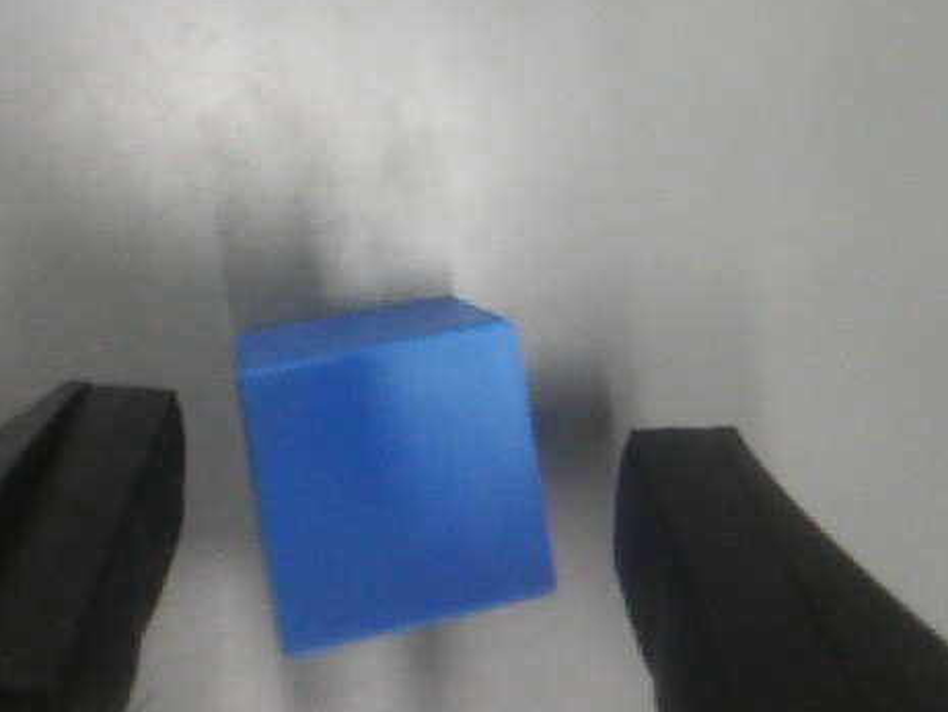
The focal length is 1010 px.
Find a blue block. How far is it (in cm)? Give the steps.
Pixel: (395, 470)
Endpoints: (257, 495), (532, 448)
Apparent span = sqrt((532 - 257)**2 + (495 - 448)**2) = 279 px
Actual span ~ 3.4 cm
Distance = focal length * actual span / apparent span = 1010 * 3.4 / 279 = 12.3 cm
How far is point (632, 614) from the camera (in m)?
0.114
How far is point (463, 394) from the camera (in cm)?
12.6
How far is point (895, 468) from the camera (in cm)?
19.3
